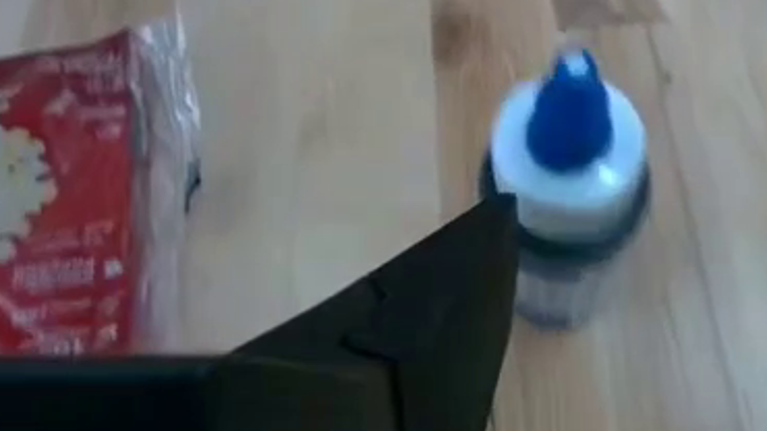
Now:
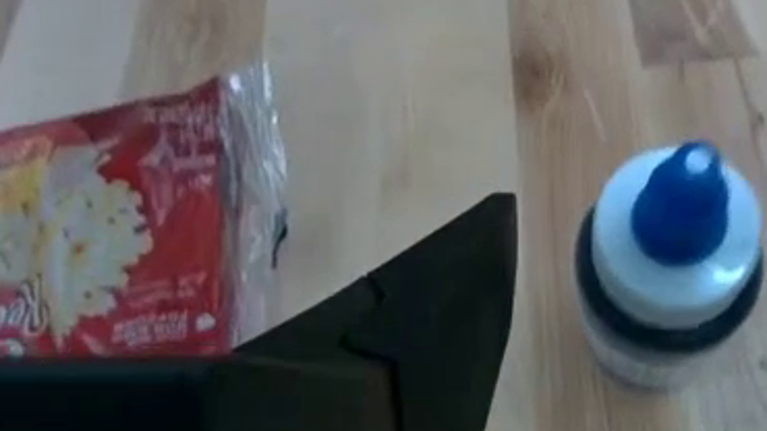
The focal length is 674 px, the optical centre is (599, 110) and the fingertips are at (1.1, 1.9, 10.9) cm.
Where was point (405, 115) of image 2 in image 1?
[323, 76]
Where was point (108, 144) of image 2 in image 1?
[7, 92]
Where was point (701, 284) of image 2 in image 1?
[589, 188]
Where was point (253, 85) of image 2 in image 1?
[166, 39]
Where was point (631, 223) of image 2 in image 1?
[525, 137]
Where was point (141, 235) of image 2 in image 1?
[44, 183]
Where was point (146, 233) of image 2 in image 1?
[49, 181]
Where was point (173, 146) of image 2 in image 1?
[78, 95]
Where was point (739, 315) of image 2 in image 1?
[631, 224]
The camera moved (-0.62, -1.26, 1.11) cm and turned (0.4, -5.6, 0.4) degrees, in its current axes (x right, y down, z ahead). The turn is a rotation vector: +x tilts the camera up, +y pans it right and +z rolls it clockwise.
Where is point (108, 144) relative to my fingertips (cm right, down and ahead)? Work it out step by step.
Same point in image 1: (7, 92)
Lens distortion: small
With the camera's turn undone = (7, 92) rotated by (-0.4, 5.6, -0.4) degrees = (115, 101)
Shift in y = 101 - 144 = -43 px
Pixels from centre = 101 - 110 = -9 px
Depth = (focal length * move down - pixels from centre * move ahead) / shift = (674 * (-1.26) - (-9) * 1.11) / (-43) = (-849.24 - (-9.99)) / (-43) = -839.25 / (-43) = 19.5 cm
Right of the camera ≈ -14.4 cm
Down from the camera ≈ 1.0 cm
Offset = (right, down, depth) - fingertips = (-14.4, 1.0, 19.5) - (1.1, 1.9, 10.9) = (-15.5, -0.9, 8.6) cm
Would closing now pinch that exact spot? no
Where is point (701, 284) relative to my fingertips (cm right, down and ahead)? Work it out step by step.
Same point in image 1: (589, 188)
Lens distortion: small
With the camera's turn undone = (589, 188) rotated by (-0.4, 5.6, -0.4) degrees = (656, 193)
Shift in y = 193 - 284 = -91 px
Pixels from centre = 193 - 110 = 83 px
Depth = (focal length * move down - pixels from centre * move ahead) / shift = (674 * (-1.26) - 83 * 1.11) / (-91) = (-849.24 - 92.13) / (-91) = -941.37 / (-91) = 10.3 cm
Right of the camera = (x - centre x) * depth / focal length = (701 - 599) * 10.3 / 674 = 1.6 cm
Down from the camera = (y - centre y) * depth / focal length = (284 - 110) * 10.3 / 674 = 2.7 cm
Offset = (right, down, depth) - fingertips = (1.6, 2.7, 10.3) - (1.1, 1.9, 10.9) = (0.5, 0.8, -0.6) cm
Would closing now pinch that exact spot? yes
